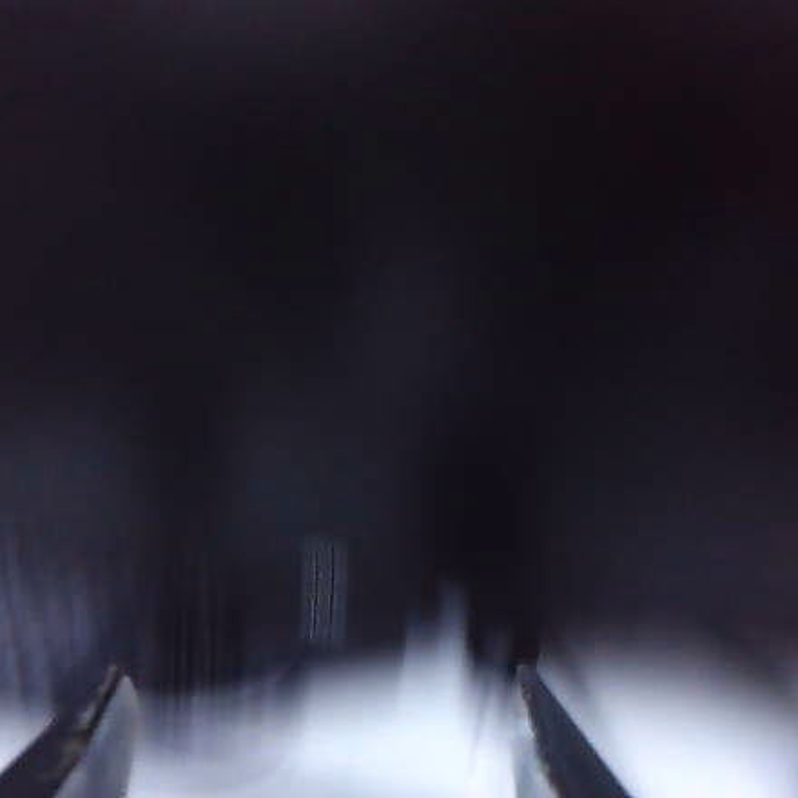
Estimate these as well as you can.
To be level with the monitor at x=392, y=256, the gripper must still advance 9.1 inches.
